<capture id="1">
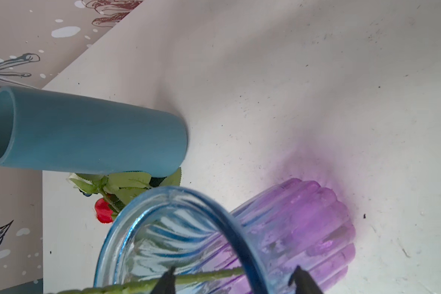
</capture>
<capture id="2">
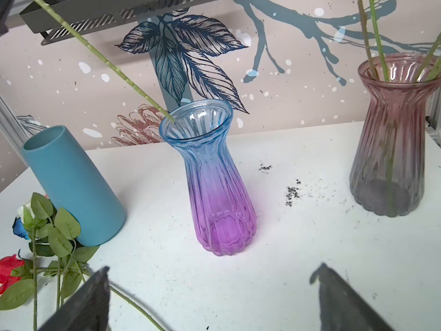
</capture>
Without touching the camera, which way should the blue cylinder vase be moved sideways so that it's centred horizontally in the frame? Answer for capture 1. right
